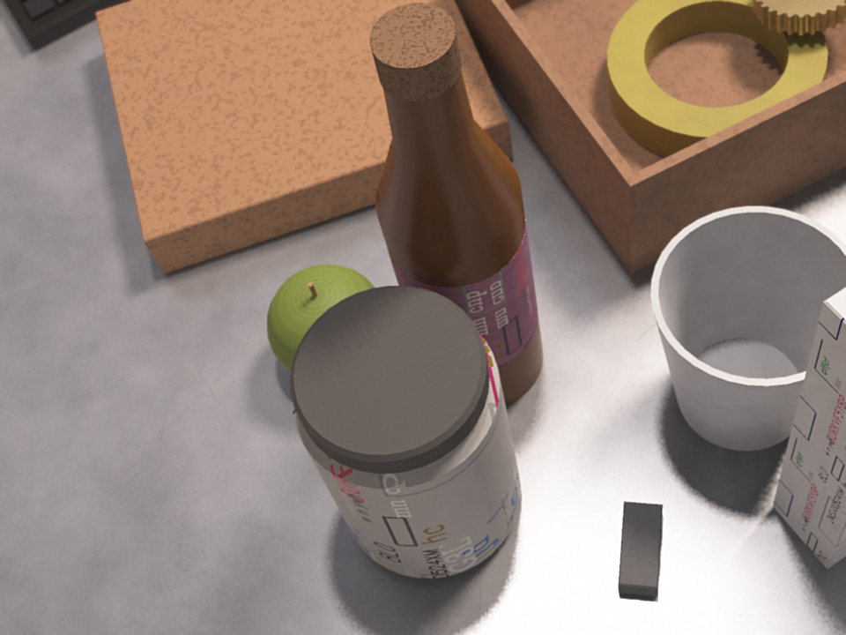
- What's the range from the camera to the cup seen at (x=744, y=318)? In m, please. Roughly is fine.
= 0.59
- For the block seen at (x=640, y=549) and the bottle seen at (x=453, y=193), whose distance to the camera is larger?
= block
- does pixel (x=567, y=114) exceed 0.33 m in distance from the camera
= yep
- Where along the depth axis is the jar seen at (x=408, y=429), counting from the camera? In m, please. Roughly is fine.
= 0.46
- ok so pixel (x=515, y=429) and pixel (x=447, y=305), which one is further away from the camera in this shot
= pixel (x=515, y=429)
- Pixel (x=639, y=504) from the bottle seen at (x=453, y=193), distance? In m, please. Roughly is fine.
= 0.18
